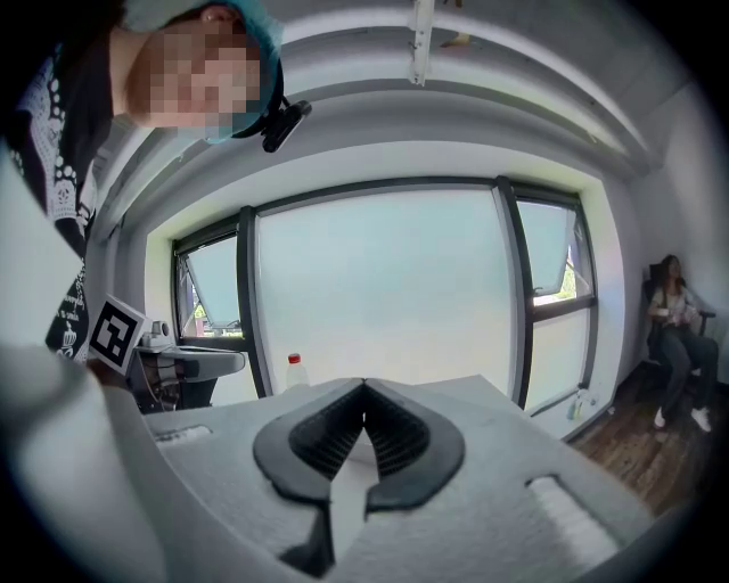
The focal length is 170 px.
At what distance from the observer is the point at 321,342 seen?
3.213ft

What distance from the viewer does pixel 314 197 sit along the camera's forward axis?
3.031ft

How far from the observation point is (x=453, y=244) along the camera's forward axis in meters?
0.939

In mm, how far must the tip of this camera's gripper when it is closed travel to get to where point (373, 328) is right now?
870

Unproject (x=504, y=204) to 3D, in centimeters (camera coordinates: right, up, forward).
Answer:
(86.6, 54.8, 85.2)

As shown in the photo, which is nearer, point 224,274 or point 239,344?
point 239,344

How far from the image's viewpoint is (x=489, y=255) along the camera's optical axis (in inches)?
36.37

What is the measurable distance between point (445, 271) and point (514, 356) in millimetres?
747

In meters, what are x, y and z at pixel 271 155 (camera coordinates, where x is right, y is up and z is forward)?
(-0.462, 0.661, 0.648)

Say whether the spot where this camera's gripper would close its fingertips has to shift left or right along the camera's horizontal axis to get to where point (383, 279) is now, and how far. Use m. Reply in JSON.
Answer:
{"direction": "right", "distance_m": 0.100}

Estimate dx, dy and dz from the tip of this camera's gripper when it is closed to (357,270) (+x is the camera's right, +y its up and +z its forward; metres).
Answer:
(-0.048, 0.170, 0.864)

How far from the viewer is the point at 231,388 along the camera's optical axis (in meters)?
1.003

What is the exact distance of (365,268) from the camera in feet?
3.176

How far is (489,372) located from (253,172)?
175.5 cm

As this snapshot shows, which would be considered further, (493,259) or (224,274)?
(224,274)

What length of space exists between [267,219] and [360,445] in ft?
4.151

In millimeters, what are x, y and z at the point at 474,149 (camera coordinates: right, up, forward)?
(526, 693, 621)

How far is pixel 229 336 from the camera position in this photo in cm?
95.7

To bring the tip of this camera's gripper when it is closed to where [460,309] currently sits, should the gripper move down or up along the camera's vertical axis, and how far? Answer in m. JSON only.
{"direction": "down", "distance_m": 0.052}

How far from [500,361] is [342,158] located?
1.473 meters

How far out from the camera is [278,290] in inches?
39.40

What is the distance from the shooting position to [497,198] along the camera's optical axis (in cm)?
89.2

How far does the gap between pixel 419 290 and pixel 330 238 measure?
59.8cm

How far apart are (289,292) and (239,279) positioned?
34.1cm
